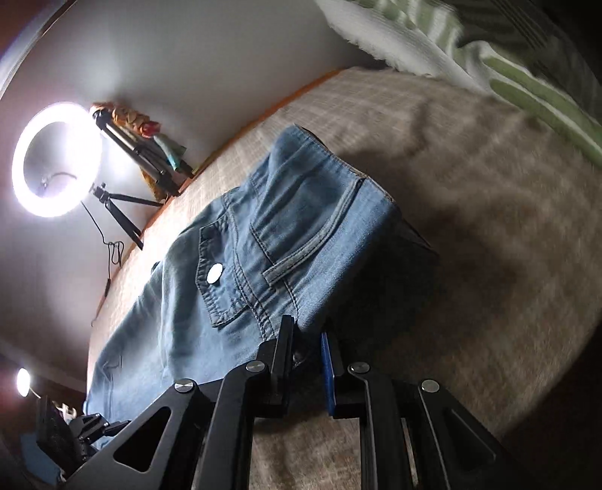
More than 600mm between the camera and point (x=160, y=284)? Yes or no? no
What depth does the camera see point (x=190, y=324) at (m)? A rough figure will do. about 0.20m
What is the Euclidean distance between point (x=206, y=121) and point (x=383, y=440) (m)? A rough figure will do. about 0.64m
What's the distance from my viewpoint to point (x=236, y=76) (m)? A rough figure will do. about 0.41m
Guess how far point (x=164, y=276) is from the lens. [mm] about 238mm
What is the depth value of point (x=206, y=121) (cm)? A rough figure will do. about 47cm
